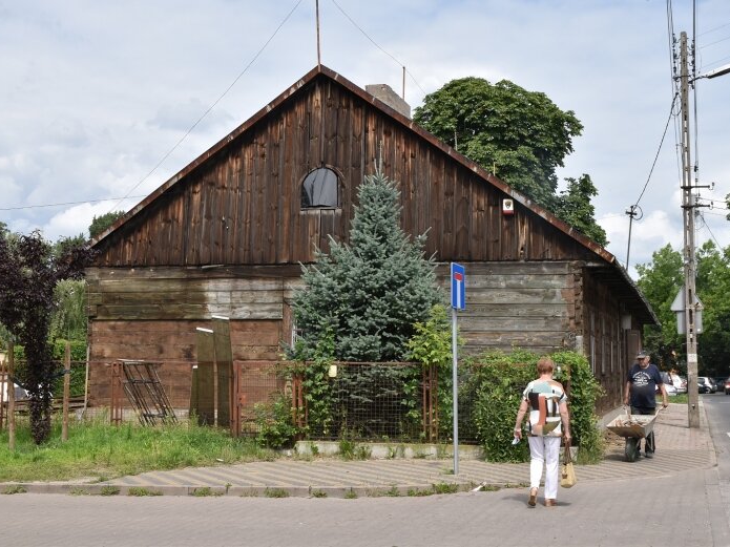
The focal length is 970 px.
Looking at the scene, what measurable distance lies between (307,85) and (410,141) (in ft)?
8.59

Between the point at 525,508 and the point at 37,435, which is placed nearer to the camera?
the point at 525,508

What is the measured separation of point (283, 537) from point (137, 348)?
13347 mm

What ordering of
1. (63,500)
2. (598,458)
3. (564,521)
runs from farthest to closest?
(598,458) → (63,500) → (564,521)

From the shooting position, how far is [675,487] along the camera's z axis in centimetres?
1222

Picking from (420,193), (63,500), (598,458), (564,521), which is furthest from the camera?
(420,193)

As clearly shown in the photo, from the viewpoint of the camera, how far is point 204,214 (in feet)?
69.4

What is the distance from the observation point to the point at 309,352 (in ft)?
51.4

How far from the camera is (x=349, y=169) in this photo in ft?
67.4

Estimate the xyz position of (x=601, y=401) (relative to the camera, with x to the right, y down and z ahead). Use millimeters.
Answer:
(5872, 3184, 24052)

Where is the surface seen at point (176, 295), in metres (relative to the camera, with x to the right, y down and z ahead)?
(-4.10, 0.48, 21.30)

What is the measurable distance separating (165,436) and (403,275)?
4.62 meters

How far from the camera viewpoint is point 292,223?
67.9ft

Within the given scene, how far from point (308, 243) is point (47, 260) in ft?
21.2

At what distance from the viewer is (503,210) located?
19.6 m

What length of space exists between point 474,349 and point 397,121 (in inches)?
197

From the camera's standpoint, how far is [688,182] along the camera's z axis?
83.2 feet

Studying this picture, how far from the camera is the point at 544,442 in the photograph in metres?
10.8

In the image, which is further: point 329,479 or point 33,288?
point 33,288

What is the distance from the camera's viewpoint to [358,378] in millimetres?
15379

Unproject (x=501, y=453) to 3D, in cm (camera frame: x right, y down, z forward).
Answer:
(203, 267, 1443)

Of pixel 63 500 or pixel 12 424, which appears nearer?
pixel 63 500

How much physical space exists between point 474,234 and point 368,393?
5641 millimetres
